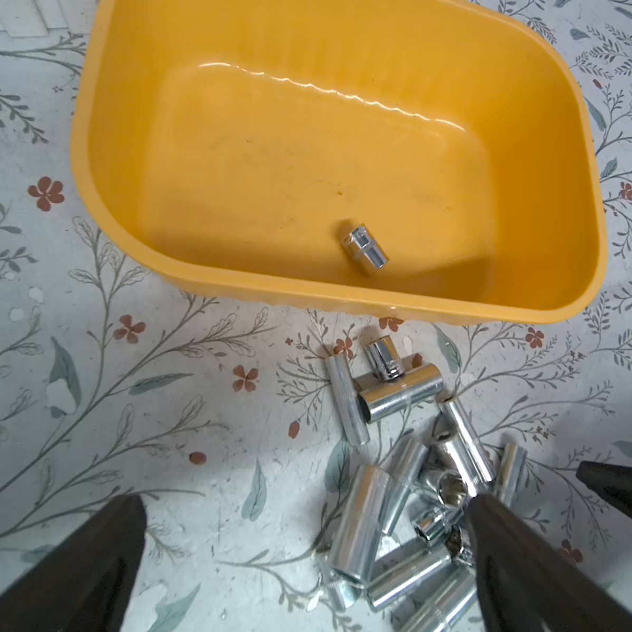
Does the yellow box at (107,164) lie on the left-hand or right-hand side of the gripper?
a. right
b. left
b
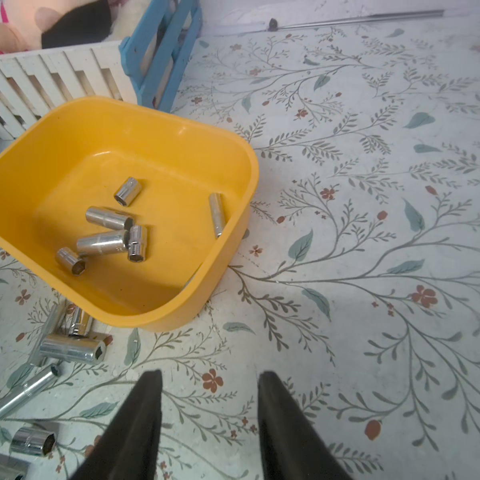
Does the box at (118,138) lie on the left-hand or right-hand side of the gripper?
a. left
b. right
a
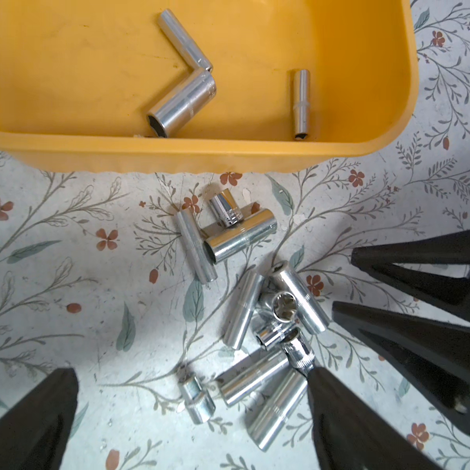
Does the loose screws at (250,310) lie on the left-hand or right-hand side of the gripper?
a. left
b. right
b
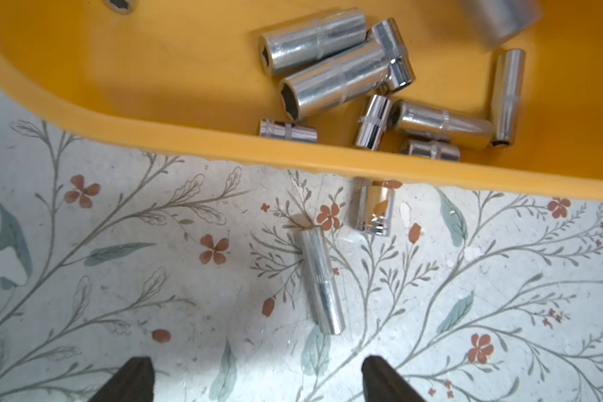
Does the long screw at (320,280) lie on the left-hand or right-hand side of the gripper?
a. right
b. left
a
